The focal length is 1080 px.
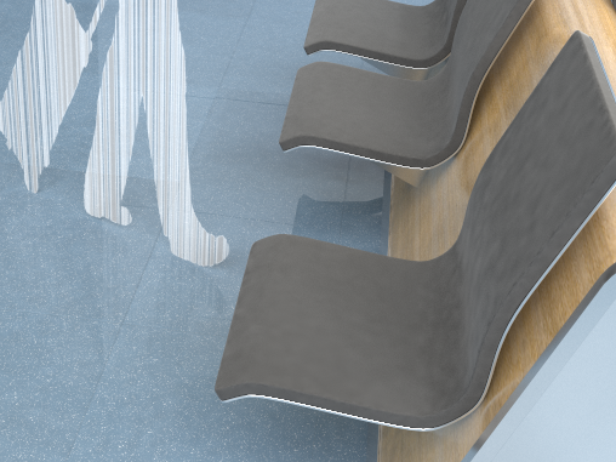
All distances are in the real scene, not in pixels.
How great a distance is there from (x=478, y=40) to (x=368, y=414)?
1133mm

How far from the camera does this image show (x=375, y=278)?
2.10 meters

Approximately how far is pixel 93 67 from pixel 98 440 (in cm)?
203

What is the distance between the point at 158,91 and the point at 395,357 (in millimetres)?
1078

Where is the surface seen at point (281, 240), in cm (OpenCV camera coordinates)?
(-5, 2, 216)

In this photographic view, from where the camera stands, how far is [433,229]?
8.24 ft

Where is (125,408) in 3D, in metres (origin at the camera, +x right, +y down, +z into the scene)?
(-0.39, 0.38, 2.30)

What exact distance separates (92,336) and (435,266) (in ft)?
2.82

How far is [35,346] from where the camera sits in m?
2.46

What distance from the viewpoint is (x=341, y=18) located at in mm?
3332

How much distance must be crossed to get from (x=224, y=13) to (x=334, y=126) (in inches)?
79.1

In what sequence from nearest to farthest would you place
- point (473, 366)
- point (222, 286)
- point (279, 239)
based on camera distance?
point (473, 366) < point (279, 239) < point (222, 286)

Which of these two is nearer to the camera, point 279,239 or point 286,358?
point 286,358

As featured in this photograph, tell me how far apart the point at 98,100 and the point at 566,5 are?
118 centimetres

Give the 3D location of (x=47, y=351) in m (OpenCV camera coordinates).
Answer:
(-0.60, 0.28, 2.45)

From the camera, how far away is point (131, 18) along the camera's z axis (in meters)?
2.60

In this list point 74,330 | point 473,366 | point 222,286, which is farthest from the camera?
point 222,286

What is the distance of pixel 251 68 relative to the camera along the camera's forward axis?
13.2 feet

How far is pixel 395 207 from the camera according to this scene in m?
3.00

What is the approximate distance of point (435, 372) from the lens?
185cm

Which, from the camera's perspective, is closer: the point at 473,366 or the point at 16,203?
the point at 473,366

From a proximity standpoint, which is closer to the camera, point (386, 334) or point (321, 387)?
point (321, 387)

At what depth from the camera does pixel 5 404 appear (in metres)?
2.27
